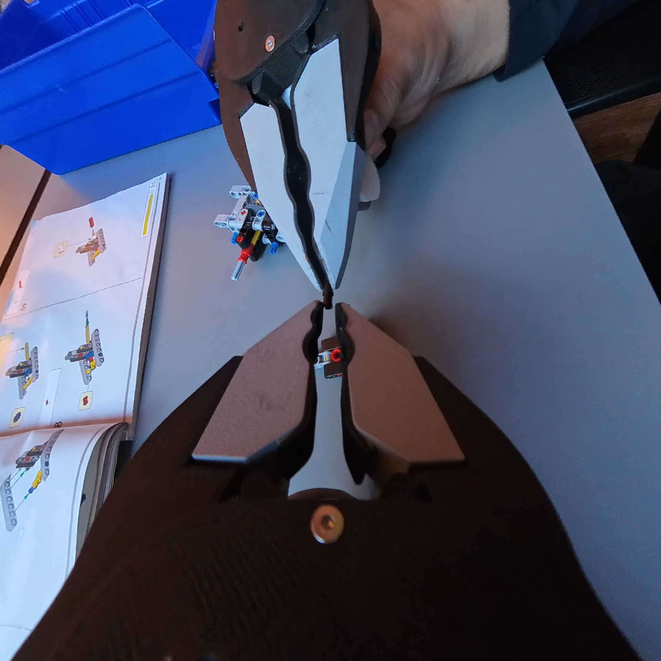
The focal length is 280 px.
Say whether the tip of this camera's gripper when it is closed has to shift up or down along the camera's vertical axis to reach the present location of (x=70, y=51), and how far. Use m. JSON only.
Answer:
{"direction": "up", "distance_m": 0.229}

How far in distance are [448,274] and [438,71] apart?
13.3 centimetres

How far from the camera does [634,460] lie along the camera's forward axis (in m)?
0.126

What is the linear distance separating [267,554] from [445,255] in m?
0.186

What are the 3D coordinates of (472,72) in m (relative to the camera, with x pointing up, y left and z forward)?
(0.196, -0.108, 0.211)

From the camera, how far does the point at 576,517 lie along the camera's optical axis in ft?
0.410

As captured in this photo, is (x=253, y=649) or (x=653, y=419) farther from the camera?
(x=653, y=419)

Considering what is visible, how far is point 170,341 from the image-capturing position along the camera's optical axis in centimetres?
22.8

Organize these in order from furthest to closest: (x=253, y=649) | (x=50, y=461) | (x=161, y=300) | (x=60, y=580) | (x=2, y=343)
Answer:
(x=2, y=343)
(x=161, y=300)
(x=50, y=461)
(x=60, y=580)
(x=253, y=649)

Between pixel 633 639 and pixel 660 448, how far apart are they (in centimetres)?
7.6

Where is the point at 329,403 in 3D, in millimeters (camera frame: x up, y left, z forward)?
(-46, 0, 174)

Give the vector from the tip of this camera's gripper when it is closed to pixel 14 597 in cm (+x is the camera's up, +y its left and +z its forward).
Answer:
(-17.8, 19.3, 1.7)

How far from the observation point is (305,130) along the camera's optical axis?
0.418ft

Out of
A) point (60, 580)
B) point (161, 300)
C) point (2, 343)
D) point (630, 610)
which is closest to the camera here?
point (630, 610)

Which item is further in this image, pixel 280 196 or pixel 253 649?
pixel 280 196

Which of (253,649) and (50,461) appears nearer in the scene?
(253,649)

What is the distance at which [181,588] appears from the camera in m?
0.043

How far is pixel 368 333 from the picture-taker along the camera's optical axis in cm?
10.7

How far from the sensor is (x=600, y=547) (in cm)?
12.0

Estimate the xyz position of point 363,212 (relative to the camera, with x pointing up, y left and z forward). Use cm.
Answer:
(9.2, -2.6, 21.6)

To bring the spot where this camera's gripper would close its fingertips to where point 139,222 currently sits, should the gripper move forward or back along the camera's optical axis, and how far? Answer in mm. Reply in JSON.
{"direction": "forward", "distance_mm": 133}

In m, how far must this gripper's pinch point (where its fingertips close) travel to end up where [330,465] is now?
0.094

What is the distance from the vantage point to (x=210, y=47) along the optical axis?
27.2 cm

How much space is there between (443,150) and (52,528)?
0.372 metres

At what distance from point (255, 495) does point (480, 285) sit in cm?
17.0

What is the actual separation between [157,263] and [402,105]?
0.241 metres

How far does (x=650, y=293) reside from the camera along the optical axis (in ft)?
0.477
